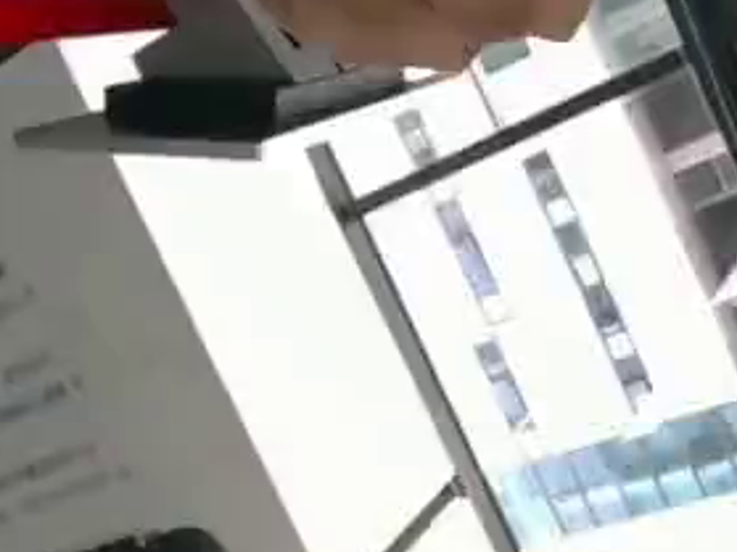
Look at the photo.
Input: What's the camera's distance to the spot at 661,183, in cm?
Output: Depth: 349.6 centimetres.
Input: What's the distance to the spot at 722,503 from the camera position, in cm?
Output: Looks like 357.6 centimetres.
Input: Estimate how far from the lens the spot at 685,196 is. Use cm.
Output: Looks like 347.6 centimetres.
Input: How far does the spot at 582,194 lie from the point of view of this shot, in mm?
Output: Estimated at 3602 millimetres.
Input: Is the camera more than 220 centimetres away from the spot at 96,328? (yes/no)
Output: Yes
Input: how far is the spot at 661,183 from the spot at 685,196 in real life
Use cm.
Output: I'd say 8.1 centimetres.
